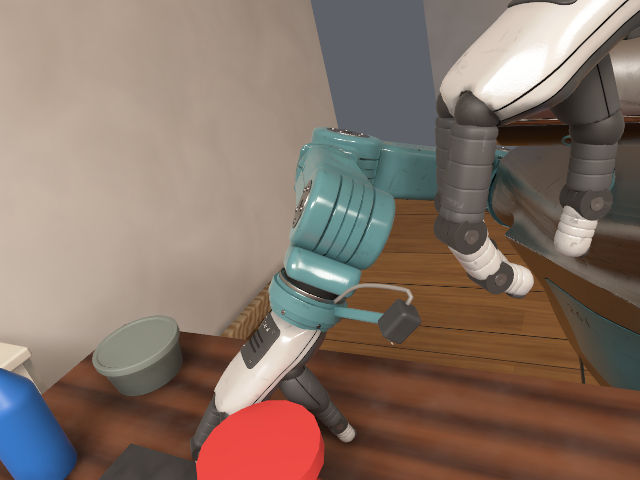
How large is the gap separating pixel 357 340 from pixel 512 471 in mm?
1596

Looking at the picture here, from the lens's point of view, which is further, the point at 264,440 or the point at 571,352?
the point at 571,352

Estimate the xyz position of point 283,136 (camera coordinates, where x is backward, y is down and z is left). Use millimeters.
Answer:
(-2489, -508, 179)

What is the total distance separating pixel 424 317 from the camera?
2.02 meters

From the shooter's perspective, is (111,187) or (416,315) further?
(111,187)

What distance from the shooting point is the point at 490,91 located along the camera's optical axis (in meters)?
0.19

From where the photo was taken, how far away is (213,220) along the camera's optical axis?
6.705 feet

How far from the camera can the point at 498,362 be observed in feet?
5.61

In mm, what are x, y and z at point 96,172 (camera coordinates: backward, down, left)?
(-1567, -208, 690)

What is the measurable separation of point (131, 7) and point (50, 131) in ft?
1.77

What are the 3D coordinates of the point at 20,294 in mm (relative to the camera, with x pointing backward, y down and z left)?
(-1364, 147, 805)

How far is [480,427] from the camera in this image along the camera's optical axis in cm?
45.0

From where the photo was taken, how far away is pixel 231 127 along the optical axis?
213.7cm

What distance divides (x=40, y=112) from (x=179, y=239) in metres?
0.64

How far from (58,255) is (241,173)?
911 mm

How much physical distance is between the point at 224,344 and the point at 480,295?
1.61 metres

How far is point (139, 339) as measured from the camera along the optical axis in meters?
0.62

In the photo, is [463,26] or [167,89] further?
[463,26]

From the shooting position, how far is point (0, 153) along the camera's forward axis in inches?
51.78

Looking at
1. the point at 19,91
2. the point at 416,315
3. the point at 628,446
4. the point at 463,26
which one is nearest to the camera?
the point at 416,315

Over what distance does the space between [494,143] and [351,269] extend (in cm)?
21.3

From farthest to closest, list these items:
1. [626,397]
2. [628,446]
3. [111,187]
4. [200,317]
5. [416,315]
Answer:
[200,317]
[111,187]
[626,397]
[628,446]
[416,315]

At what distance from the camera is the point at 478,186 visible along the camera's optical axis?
20.0 cm
